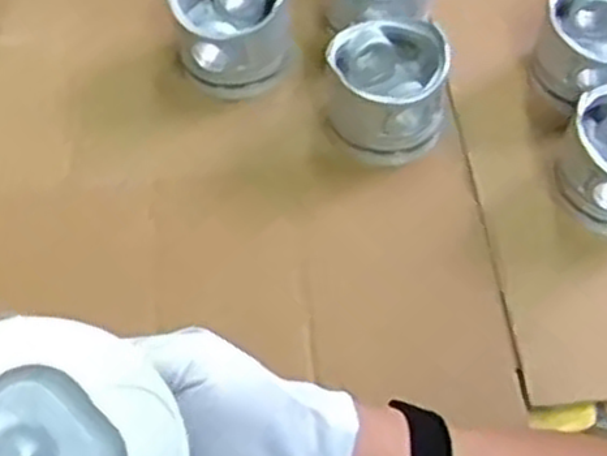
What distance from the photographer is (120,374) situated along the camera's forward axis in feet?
1.060

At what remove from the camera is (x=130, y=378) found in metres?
0.324

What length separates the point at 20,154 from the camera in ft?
2.608

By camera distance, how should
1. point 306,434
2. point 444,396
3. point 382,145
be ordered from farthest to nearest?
point 382,145, point 444,396, point 306,434

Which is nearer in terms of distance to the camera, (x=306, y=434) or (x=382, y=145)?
(x=306, y=434)

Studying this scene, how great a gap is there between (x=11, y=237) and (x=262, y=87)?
0.252 meters

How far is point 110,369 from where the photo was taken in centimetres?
32.2

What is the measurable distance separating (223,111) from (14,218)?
198mm

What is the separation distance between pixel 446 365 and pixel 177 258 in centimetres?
23.1

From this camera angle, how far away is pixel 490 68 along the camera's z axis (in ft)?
3.235

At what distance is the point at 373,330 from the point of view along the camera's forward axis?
738 millimetres

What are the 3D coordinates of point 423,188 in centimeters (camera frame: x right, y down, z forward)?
(10.3, -3.4, 79.3)

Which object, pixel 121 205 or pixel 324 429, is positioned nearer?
pixel 324 429

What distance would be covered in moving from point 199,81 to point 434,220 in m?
0.250

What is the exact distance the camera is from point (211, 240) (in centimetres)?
76.1

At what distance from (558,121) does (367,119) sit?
183 millimetres

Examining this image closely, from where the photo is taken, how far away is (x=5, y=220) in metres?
0.784

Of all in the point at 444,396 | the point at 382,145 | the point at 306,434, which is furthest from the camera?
the point at 382,145

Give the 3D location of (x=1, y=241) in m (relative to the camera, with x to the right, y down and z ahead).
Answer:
(-0.246, 0.011, 0.783)

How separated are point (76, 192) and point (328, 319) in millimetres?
233

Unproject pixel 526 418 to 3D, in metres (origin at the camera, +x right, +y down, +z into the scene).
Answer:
(0.171, 0.146, 0.708)

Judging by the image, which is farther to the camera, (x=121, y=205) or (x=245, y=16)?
(x=245, y=16)

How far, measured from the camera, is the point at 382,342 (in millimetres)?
736
